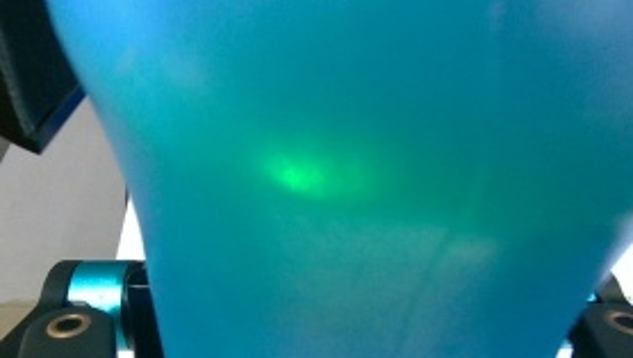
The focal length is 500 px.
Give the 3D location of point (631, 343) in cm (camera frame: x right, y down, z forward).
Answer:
(4.4, 2.3, 7.2)

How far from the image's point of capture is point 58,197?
4.056ft

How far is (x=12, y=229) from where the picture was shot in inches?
45.36

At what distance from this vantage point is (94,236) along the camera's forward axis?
3.774 feet

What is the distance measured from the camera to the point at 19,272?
1.065 meters

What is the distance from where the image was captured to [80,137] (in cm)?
140.4

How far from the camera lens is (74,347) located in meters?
0.063

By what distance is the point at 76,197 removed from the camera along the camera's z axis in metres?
1.239

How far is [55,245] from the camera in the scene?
1.126 m

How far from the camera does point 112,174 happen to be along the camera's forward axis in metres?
1.302

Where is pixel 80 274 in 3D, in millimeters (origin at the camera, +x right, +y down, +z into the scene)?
(-43, 17, 85)
